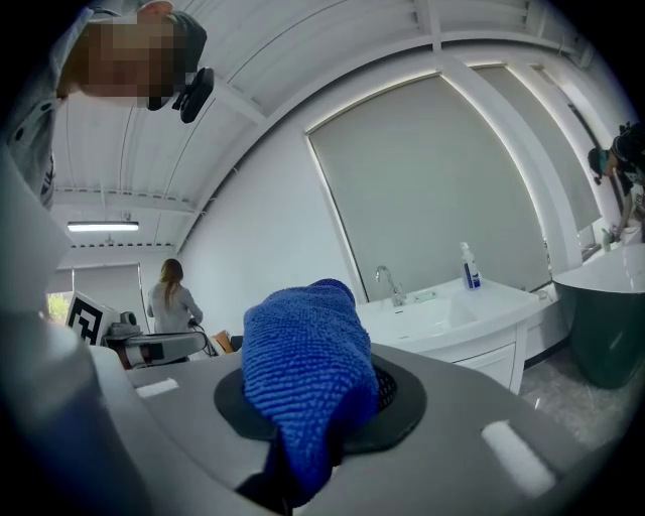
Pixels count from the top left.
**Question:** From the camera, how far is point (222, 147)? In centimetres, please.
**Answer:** 139.1 centimetres

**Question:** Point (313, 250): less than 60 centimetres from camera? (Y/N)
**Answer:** N

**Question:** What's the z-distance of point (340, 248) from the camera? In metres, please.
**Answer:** 1.076 metres

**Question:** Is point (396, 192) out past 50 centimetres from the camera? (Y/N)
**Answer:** Y

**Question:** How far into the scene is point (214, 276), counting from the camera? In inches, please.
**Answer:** 80.4 inches

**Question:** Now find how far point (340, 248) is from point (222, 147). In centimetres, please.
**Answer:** 188.3 centimetres

